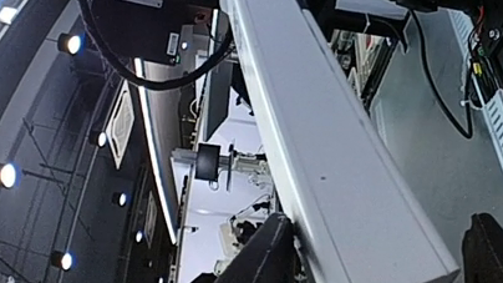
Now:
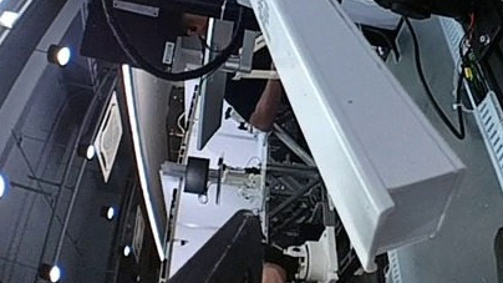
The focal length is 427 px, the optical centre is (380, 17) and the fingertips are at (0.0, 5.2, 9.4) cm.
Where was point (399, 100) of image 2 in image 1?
[381, 169]
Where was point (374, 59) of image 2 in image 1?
[355, 111]
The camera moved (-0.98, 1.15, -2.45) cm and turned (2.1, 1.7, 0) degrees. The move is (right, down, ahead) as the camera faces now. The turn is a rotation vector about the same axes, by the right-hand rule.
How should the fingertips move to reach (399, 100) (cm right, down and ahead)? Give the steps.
Same point in image 1: (381, 169)
Lens distortion: small
Corrected for the turn = (381, 169) rotated by (-2.1, -1.7, 0) degrees = (368, 187)
Shift in y = 187 - 100 = 87 px
Pixels from centre = 187 - 17 = 170 px
Depth = (focal length * move down - pixels from centre * move ahead) / shift = (427 * 1.15 - 170 * (-2.45)) / 87 = (491.05 - (-416.5)) / 87 = 907.55 / 87 = 10.4 cm
Right of the camera = (x - centre x) * depth / focal length = (399 - 380) * 10.4 / 427 = 0.5 cm
Down from the camera = (y - centre y) * depth / focal length = (100 - 17) * 10.4 / 427 = 2.0 cm
From the fingertips = (right, down, depth) - fingertips = (0.5, 2.0, 10.4) - (0.0, 5.2, 9.4) = (0.5, -3.2, 1.0) cm
Would closing now pinch that exact spot? no
